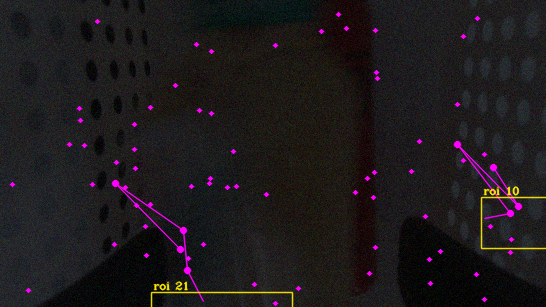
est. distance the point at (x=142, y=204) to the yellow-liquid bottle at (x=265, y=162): 73 mm
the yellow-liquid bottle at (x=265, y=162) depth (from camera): 218 mm
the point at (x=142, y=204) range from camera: 219 mm
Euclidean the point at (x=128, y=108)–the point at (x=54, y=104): 48 mm
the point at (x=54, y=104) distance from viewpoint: 151 mm
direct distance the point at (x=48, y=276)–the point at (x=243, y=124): 118 mm
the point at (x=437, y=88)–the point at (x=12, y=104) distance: 199 mm
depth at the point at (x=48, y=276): 151 mm
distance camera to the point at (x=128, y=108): 198 mm
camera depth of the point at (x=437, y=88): 217 mm
